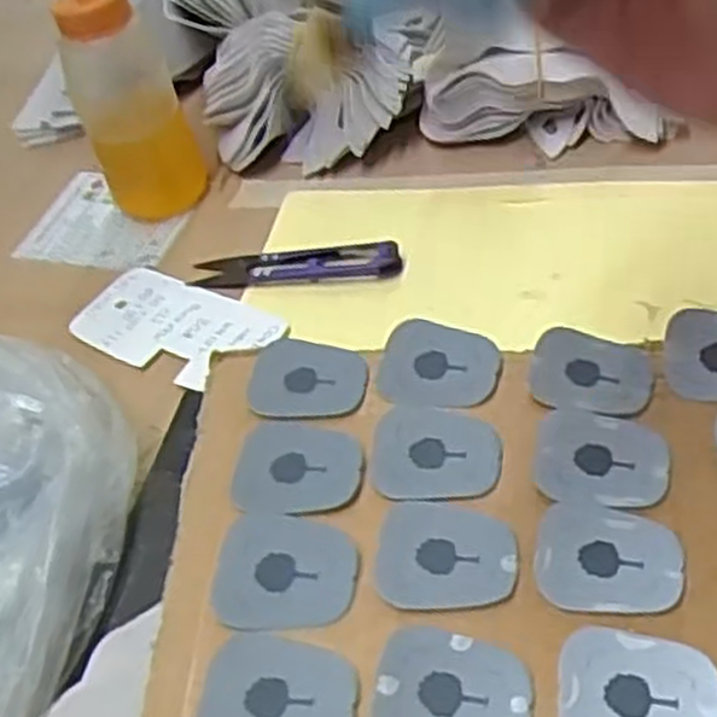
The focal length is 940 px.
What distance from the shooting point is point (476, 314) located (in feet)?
1.32

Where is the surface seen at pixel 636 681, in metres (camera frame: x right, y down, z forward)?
(0.069, 0.080, 0.233)

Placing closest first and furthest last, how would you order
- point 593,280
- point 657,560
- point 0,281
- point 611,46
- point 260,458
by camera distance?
point 611,46, point 657,560, point 260,458, point 593,280, point 0,281

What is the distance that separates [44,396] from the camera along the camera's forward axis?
1.114ft

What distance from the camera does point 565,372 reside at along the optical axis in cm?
30.6

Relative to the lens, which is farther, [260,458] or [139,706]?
[260,458]

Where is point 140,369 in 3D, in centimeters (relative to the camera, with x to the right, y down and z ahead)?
(-9.7, 0.5, 41.6)

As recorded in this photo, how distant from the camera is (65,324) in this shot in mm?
450

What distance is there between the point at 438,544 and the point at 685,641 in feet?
0.23

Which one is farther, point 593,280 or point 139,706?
point 593,280

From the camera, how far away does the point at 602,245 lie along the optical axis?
15.98 inches

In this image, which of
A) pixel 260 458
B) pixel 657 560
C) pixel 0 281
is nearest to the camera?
pixel 657 560

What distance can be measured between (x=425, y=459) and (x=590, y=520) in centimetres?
5.2

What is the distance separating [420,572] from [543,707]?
48mm

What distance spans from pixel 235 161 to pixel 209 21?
85 mm

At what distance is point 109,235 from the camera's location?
48.8 cm

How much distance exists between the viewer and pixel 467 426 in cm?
29.3

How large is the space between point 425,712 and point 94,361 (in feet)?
0.82

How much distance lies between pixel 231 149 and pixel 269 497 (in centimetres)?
27.5

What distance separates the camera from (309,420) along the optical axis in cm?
30.0

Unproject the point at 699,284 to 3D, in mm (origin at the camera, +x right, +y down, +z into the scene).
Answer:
(138, -30, 381)

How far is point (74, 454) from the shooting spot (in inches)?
12.26

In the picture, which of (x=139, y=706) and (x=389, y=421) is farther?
(x=389, y=421)
